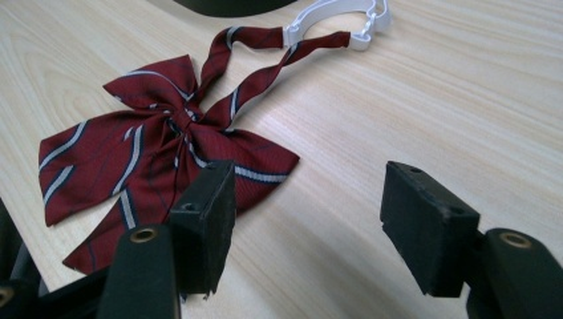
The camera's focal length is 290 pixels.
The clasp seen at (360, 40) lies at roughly 18.2cm from the camera.
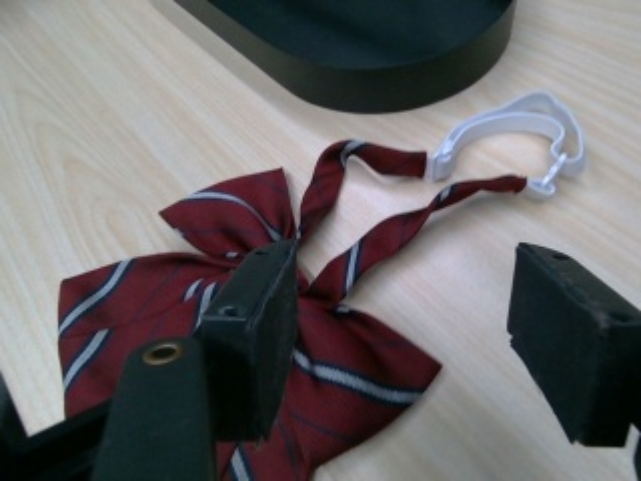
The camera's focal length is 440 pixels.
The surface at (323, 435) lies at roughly 14.8cm from the camera.
